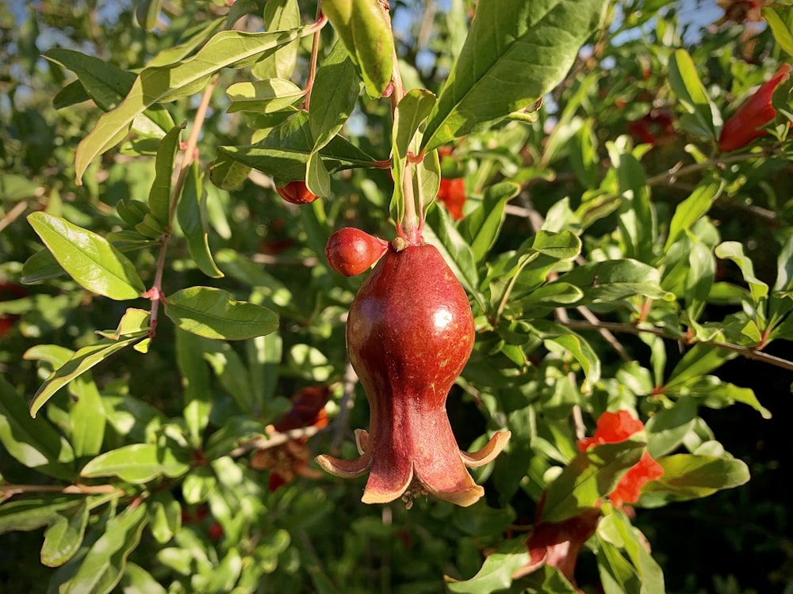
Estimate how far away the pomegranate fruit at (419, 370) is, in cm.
13.0
